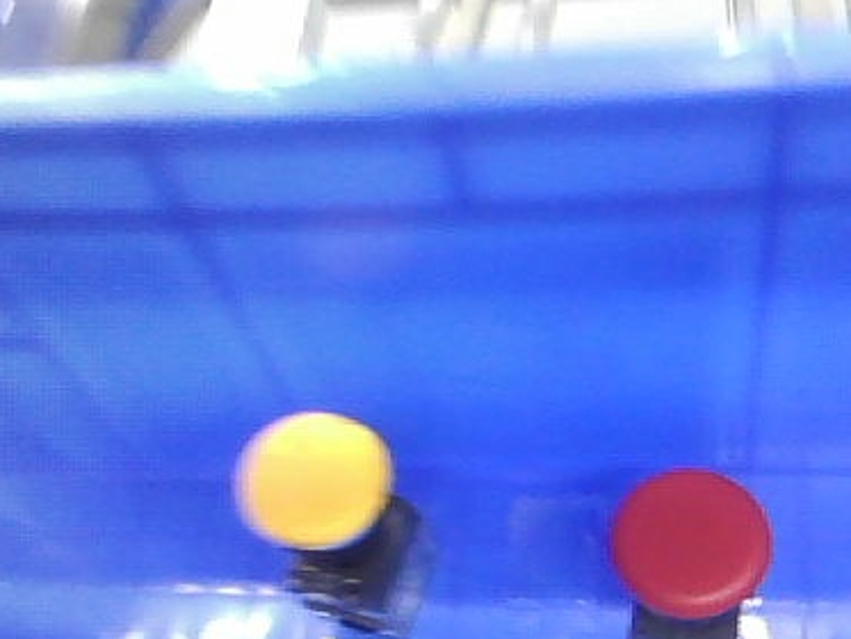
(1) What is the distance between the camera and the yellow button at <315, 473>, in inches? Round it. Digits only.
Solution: 12
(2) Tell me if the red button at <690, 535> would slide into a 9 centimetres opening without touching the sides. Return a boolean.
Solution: True
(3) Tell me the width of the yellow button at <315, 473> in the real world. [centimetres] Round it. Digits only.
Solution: 4
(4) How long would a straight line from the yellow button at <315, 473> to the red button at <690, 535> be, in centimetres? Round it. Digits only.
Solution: 10
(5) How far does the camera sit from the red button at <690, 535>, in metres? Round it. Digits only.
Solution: 0.28
